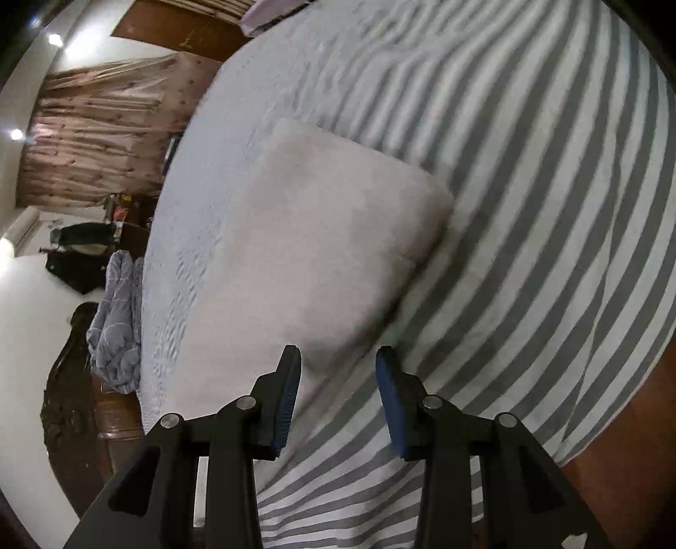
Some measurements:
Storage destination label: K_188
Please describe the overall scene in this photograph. A two-fingered gripper is positioned over a bed covered with a grey and white striped sheet, on which a pale piece of fabric is lying. In the background, the room contains patterned curtains, a dark carved wooden furniture piece and some folded or draped fabric. The view is tilted, so the room appears sideways.
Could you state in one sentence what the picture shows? The picture shows a robotic or hand-held gripper above a pale cloth lying on a striped sheet in a furnished room.
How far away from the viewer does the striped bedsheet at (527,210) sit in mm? Roughly 65 mm.
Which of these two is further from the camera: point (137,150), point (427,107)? Point (137,150).
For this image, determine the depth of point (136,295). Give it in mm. Roughly 1184 mm.
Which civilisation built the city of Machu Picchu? The Inca civilisation built Machu Picchu.
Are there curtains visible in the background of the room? Yes, patterned curtains are visible in the background.
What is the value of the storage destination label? The value is K_188.
